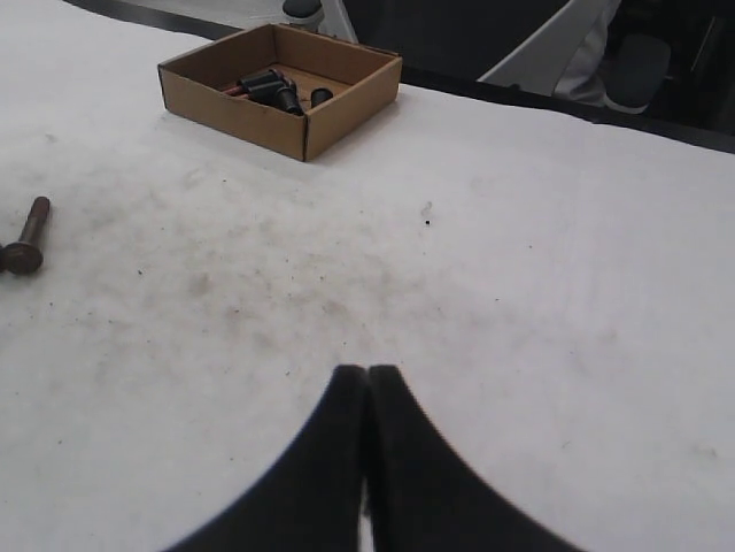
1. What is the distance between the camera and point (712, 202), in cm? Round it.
44cm.
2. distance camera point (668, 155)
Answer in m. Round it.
0.49m.
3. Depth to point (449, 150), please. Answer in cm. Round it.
48cm.
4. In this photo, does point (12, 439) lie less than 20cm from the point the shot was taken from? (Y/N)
N.
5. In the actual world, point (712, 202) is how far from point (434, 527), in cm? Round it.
46cm.
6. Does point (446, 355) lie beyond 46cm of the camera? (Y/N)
N.
